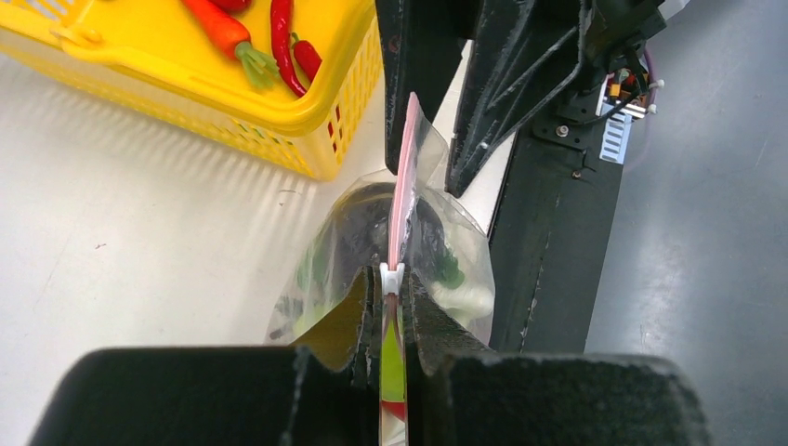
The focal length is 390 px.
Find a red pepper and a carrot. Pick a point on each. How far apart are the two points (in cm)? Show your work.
Red pepper: at (277, 42), depth ≈ 46.1 cm
Carrot: at (228, 34), depth ≈ 45.2 cm
Gap in the image plane ≈ 5.5 cm
Depth gap = 46.1 − 45.2 = 0.9 cm
Straight-line distance = √(gap in the image plane² + depth gap²) = √(5.5² + 0.9²) = 5.6 cm
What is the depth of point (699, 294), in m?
0.463
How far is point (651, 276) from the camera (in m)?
0.465
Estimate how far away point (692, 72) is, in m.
0.521
